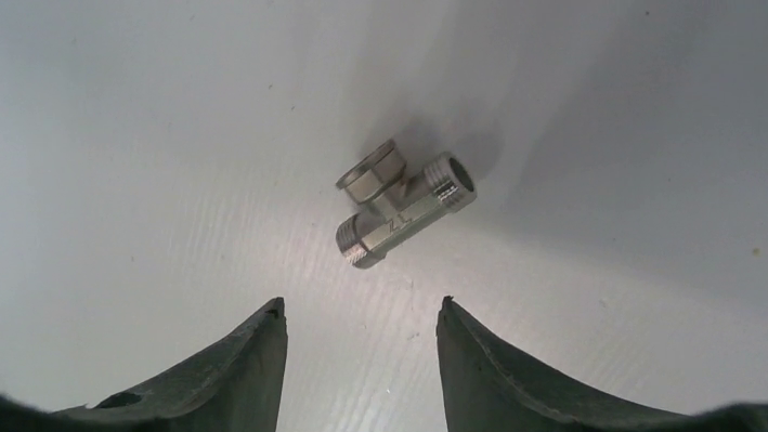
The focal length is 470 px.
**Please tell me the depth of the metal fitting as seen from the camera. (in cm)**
It's roughly 16.4 cm from the lens.

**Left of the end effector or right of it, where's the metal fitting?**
It's right for the metal fitting.

